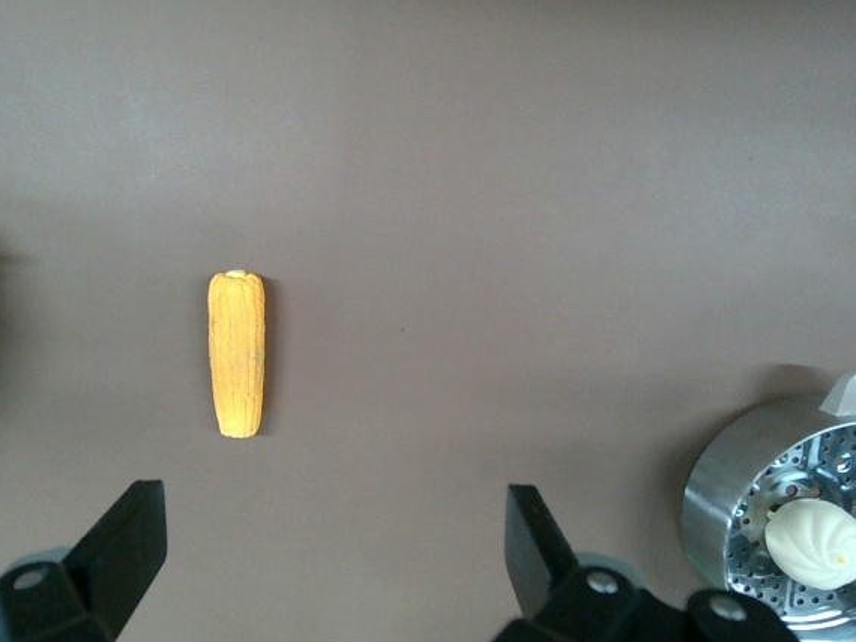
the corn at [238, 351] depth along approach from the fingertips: 14.2 in
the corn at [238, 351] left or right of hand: left
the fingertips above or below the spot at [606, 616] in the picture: above
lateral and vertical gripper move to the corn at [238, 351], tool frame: left: 4.5 in; down: 1.6 in
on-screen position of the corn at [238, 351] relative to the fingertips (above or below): above
